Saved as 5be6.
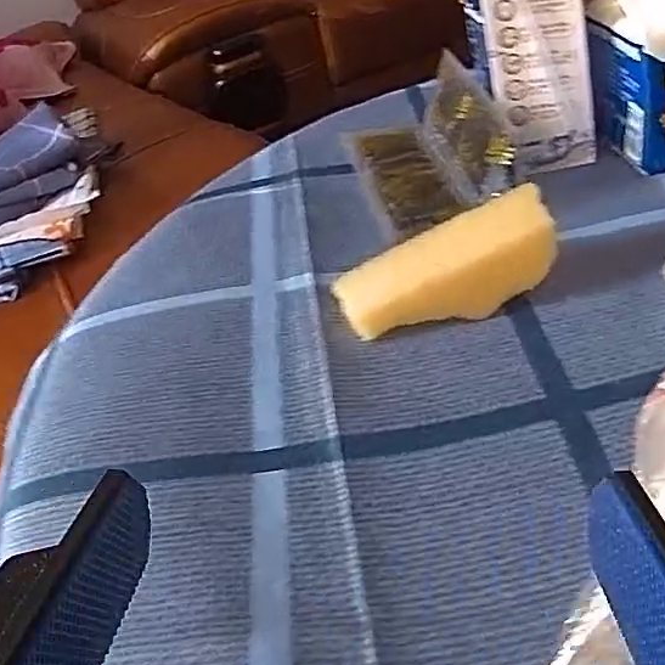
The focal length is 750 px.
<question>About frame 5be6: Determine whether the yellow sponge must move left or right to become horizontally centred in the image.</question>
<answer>left</answer>
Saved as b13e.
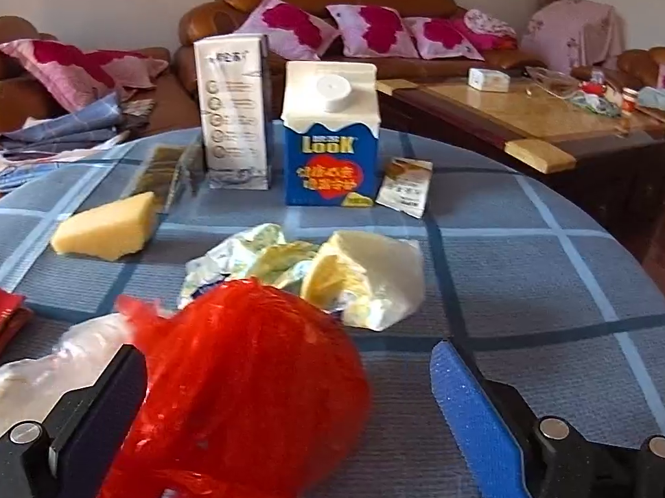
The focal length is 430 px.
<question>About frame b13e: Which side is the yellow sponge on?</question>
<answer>left</answer>
